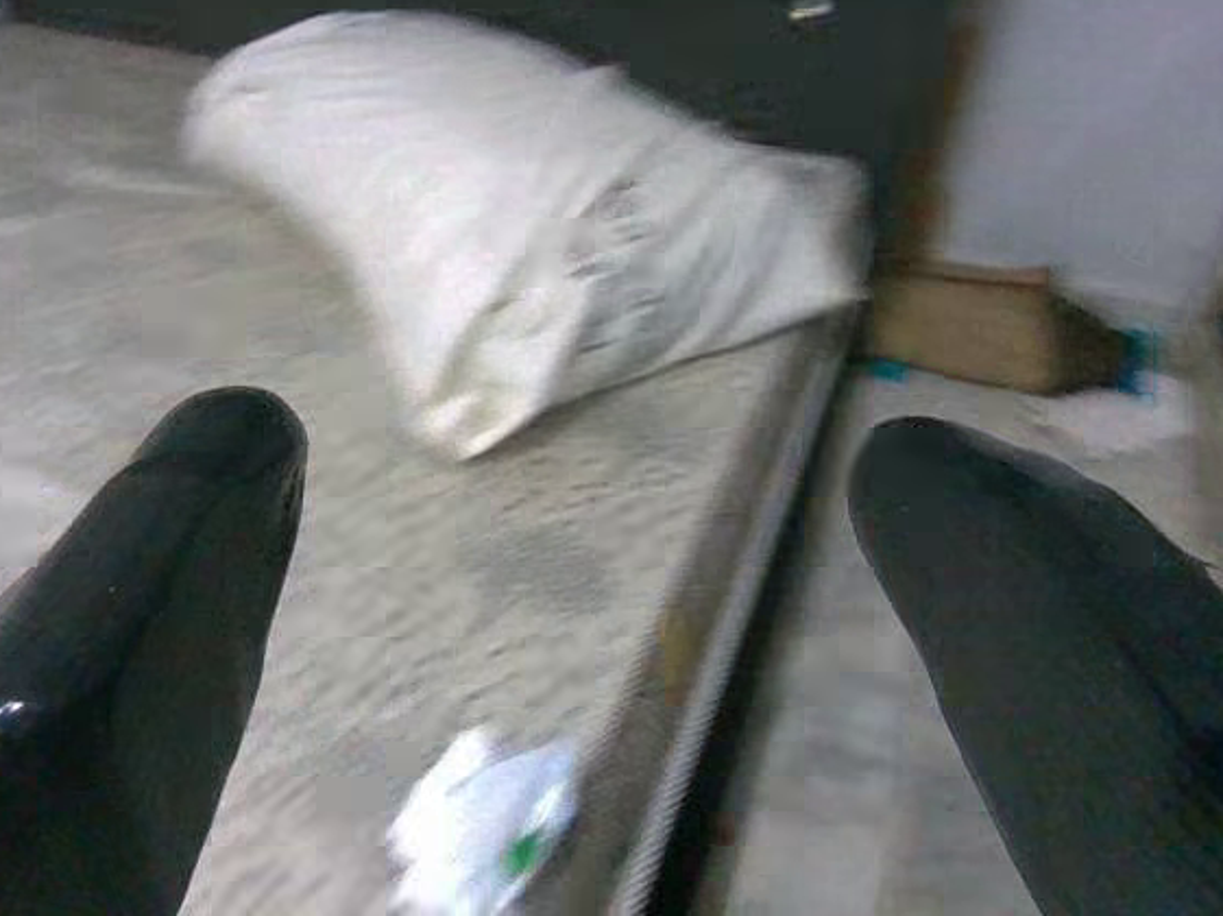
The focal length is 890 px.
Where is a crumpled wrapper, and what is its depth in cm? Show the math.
Pixel: (476, 847)
Edges: (393, 822), (572, 822)
Apparent size = 572 - 393 = 179 px
Real size: about 8.6 cm
Depth = focal length * real size / apparent size = 890 * 8.6 / 179 = 42.8 cm
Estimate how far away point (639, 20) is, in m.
1.03
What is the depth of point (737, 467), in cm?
64.4
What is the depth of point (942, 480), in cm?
8.8
